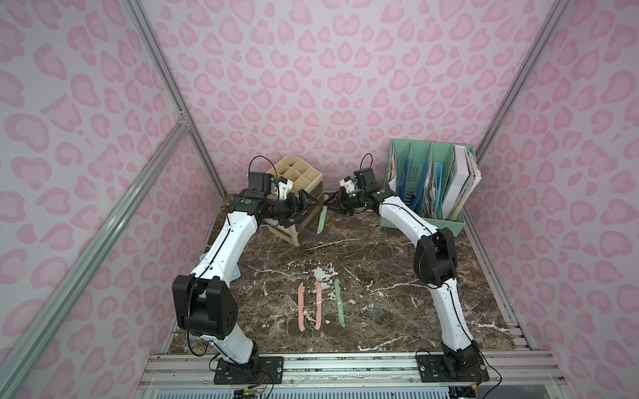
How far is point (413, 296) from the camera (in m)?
0.899
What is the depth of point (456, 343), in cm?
64.2
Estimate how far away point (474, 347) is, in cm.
65.5
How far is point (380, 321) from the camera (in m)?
0.845
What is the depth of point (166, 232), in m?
0.878
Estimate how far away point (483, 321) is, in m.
0.839
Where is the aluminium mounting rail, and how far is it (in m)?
(162, 370), 0.759 m
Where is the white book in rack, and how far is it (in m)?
(466, 175), 0.918 m
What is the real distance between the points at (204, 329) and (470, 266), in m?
0.934
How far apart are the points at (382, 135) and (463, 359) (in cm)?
82.2
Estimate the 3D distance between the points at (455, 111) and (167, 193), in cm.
111.4
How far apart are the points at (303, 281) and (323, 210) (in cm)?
27.8
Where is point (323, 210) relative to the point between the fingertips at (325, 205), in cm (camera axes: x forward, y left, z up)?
-0.8, 0.5, -2.2
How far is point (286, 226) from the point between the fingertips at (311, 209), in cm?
9.7
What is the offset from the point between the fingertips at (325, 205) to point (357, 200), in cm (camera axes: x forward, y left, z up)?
-10.0, -11.1, 1.2
